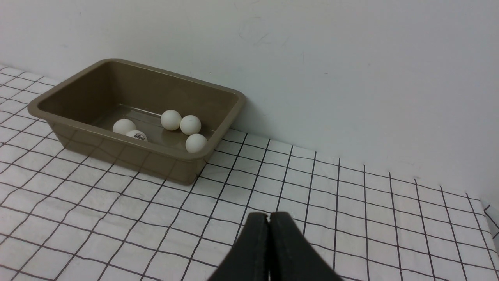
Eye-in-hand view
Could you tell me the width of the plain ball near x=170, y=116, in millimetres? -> The plain ball near x=170, y=116: about 38 millimeters.
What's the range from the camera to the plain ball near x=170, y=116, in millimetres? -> Close to 687 millimeters.
